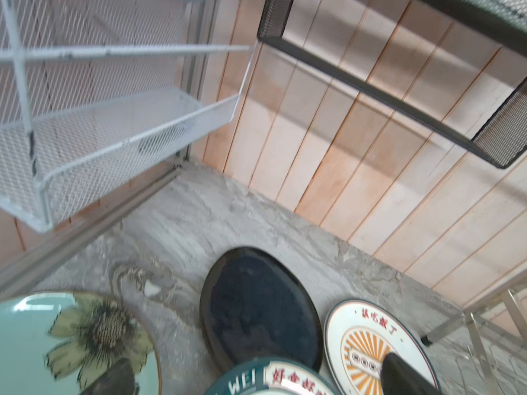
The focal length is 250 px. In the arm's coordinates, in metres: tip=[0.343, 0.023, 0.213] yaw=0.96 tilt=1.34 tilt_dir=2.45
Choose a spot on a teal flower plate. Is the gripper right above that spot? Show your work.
Teal flower plate: pixel (3, 364)
Going straight down, the gripper lands: below the picture
Gap right in the picture ~ -0.166 m
Gap up in the picture ~ 0.059 m
Picture right, in the arm's axes = (cos(yaw), sin(yaw)) = (cos(0.96), sin(0.96)) = (0.574, 0.819)
Picture up, in the arm's axes = (-sin(yaw), cos(yaw)) = (-0.819, 0.574)
Move = gap right * picture right + gap up * picture up = -0.166 * (0.574, 0.819) + 0.059 * (-0.819, 0.574) = (-0.144, -0.102) m
Goal = tip + move = (0.343, 0.023) + (-0.144, -0.102) = (0.199, -0.079) m
Distance to move = sqrt((-0.144)**2 + (-0.102)**2) = 0.176 m
Lined up (within 0.02 m)? 0.176 >= 0.02, so no
